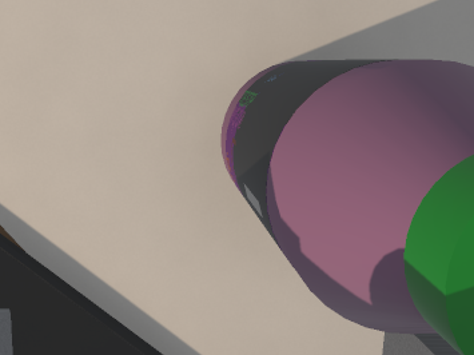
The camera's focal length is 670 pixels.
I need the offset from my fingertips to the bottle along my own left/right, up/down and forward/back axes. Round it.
3cm to the right, then 5cm up, then 7cm back
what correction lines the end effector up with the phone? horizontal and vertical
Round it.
4cm to the left, then 3cm down
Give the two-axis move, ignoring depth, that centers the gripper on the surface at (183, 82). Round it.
0cm to the left, then 5cm up
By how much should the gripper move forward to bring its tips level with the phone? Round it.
about 7cm
